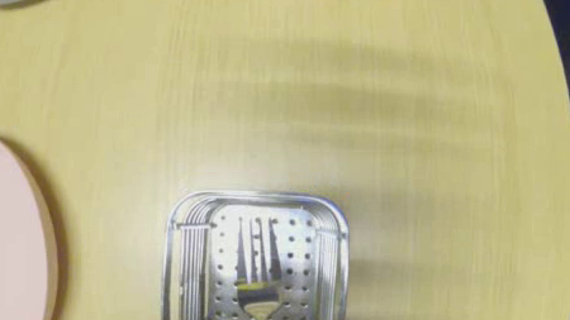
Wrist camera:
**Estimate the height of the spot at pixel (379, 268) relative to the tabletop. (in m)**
The spot at pixel (379, 268) is 0.000 meters above the tabletop.

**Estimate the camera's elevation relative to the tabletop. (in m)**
The lens's height over the tabletop is 0.267 meters.

